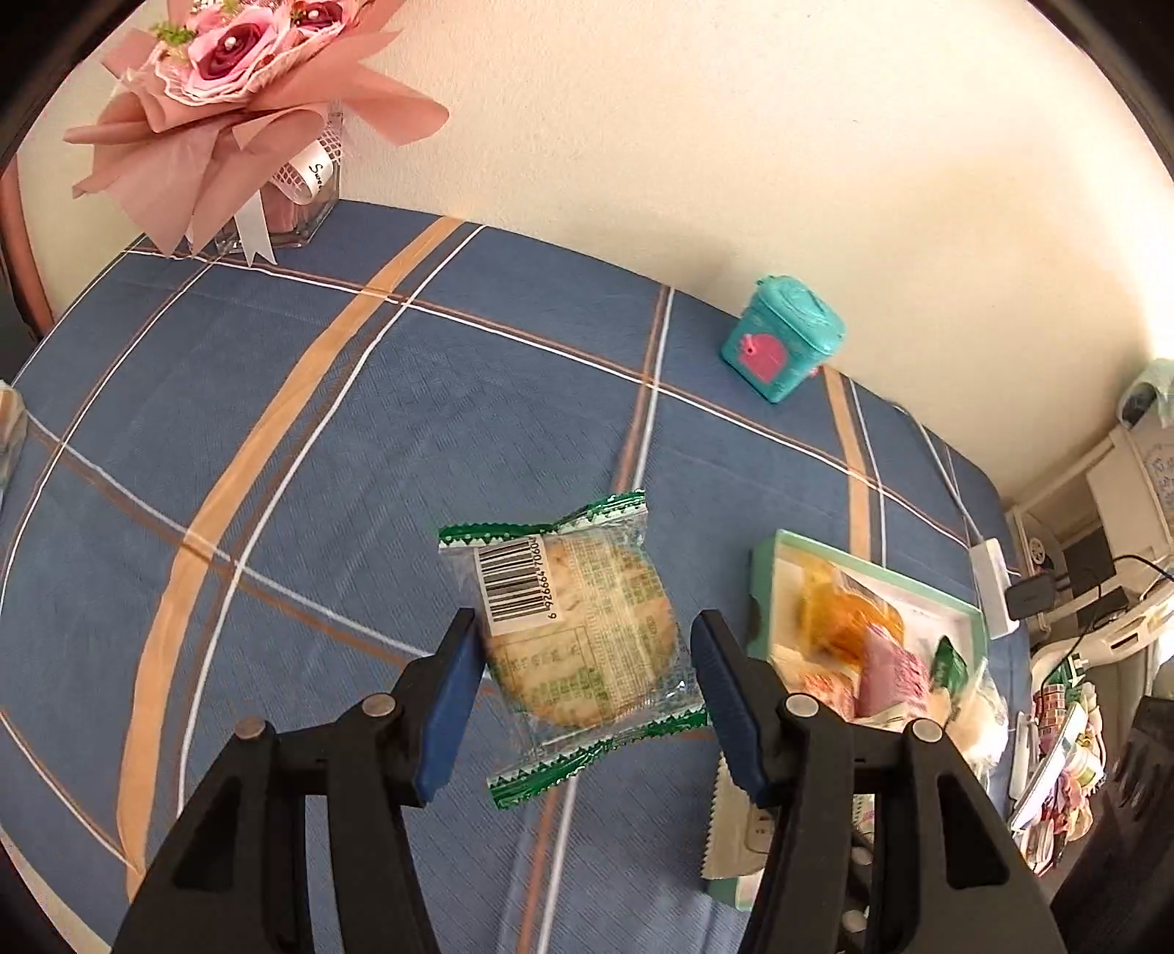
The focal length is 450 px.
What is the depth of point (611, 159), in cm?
31.0
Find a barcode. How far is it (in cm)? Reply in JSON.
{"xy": [511, 571], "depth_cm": 10.8}
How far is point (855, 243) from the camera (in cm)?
31.6
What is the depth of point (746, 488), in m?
0.305
